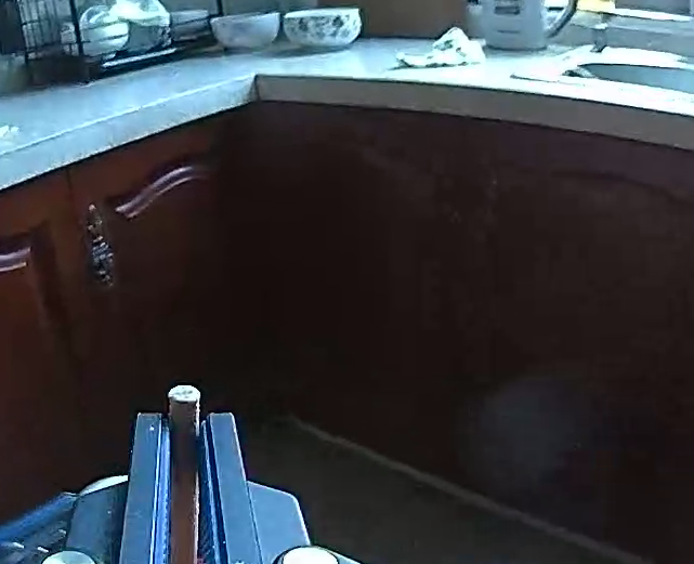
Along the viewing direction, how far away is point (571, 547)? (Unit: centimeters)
about 111.9 centimeters
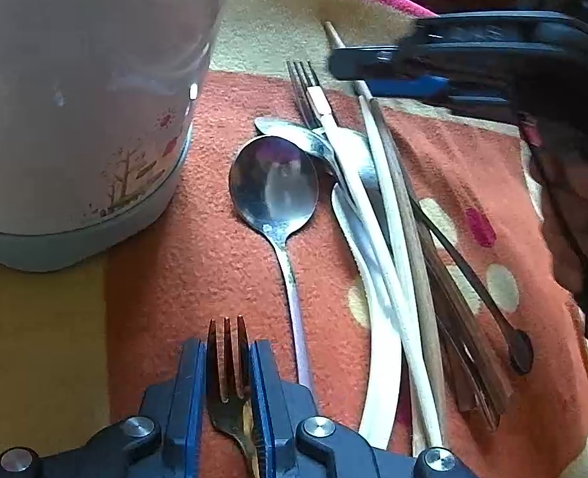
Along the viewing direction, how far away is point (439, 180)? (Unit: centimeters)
about 24.2 centimeters
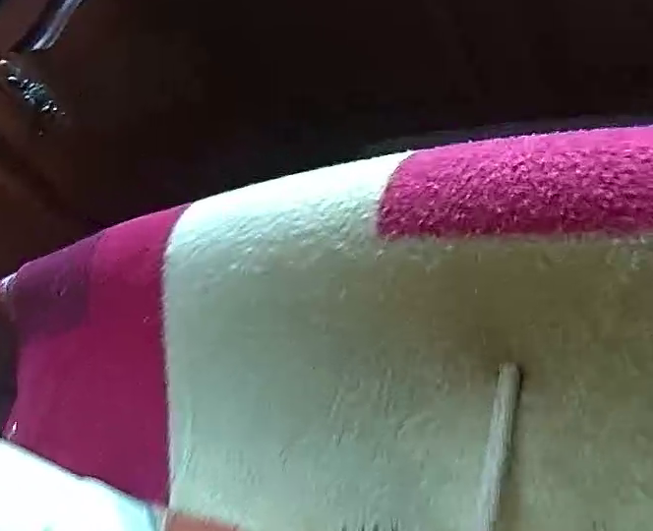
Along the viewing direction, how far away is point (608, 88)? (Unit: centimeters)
about 82.1 centimeters
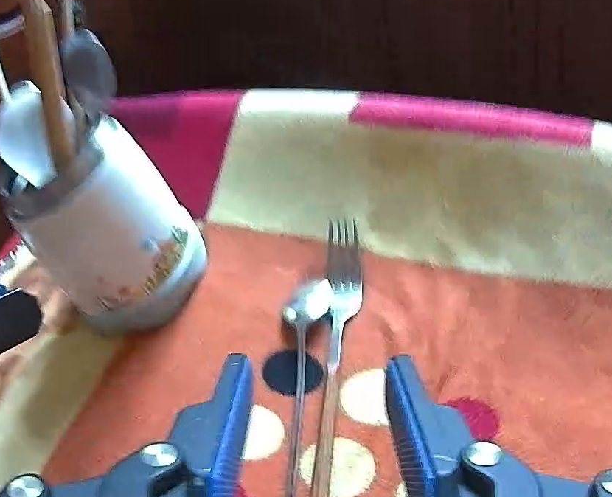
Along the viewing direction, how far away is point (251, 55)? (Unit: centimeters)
about 115.4 centimeters
